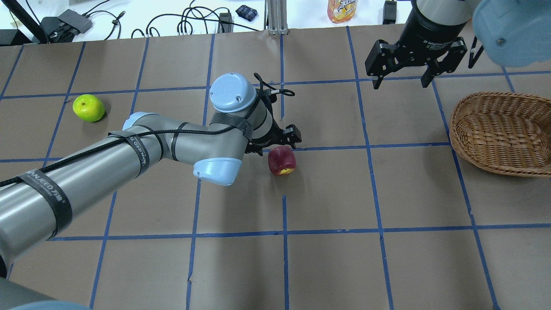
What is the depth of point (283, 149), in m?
0.81
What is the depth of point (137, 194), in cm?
85.1
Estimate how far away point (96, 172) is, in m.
0.39
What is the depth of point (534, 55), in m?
0.28
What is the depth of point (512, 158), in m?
0.82
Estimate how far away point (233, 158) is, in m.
0.52
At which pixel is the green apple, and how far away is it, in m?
(88, 107), 0.905 m
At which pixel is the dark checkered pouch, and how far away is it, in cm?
(249, 14), 120.4 cm
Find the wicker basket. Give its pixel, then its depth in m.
(505, 132), 0.849 m
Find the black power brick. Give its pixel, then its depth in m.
(224, 17), 1.212 m
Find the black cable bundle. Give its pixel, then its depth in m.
(199, 15), 1.226 m
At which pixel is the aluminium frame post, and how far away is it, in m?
(275, 11), 0.978 m
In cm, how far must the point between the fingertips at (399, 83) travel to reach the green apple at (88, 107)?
86.8
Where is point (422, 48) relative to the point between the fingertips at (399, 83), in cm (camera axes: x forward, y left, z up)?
-13.2, 2.0, 1.9
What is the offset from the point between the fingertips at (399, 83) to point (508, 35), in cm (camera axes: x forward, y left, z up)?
-31.1, 3.3, -3.3
